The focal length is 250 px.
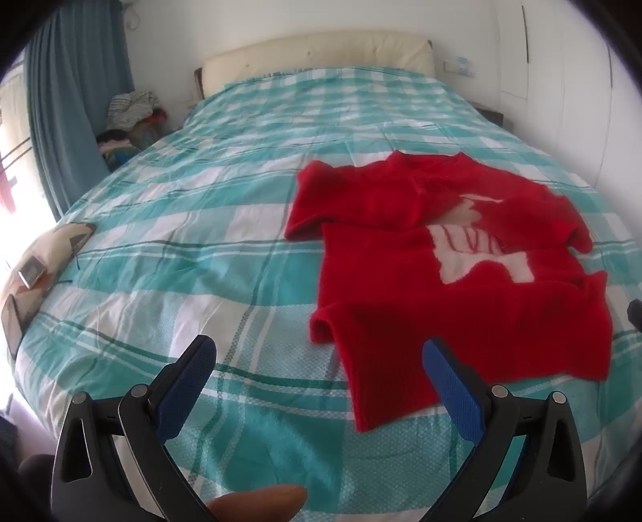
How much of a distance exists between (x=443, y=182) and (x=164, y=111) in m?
2.406

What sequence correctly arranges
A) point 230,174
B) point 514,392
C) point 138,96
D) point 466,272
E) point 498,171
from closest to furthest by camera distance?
1. point 514,392
2. point 466,272
3. point 498,171
4. point 230,174
5. point 138,96

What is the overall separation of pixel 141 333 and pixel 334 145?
0.499 m

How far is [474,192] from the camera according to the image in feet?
1.035

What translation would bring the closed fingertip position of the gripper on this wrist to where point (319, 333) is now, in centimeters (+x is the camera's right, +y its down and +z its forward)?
(0.2, 1.8, 6.2)

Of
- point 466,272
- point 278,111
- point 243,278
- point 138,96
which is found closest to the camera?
point 466,272

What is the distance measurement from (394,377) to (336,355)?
52 mm

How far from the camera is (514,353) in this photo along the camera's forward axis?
144 mm

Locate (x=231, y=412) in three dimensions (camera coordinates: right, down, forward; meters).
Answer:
(-0.064, 0.109, 0.154)

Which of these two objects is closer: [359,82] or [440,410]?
[440,410]

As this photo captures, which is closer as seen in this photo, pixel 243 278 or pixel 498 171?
pixel 243 278

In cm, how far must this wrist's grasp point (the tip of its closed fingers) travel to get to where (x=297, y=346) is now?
7.5

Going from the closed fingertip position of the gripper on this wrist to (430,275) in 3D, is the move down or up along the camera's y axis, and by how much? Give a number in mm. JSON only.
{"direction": "up", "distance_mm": 27}

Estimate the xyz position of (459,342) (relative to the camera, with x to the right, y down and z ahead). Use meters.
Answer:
(0.106, 0.057, 0.158)

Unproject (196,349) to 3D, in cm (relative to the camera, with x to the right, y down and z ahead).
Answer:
(-5.1, 3.5, 9.1)

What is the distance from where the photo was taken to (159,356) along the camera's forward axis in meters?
0.197

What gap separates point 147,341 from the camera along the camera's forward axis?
0.209 metres

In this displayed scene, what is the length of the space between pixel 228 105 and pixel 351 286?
1.536 metres

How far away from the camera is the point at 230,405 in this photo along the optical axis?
0.158 m

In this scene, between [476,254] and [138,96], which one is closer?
[476,254]

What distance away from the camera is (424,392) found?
145mm

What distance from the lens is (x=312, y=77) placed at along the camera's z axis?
1.135 metres

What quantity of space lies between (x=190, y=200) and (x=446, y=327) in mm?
450

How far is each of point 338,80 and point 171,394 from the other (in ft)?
5.069

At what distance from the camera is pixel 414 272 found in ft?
0.736

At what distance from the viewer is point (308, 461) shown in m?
0.124

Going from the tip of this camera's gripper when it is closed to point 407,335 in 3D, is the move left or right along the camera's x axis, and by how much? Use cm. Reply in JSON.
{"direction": "right", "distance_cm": 6.5}
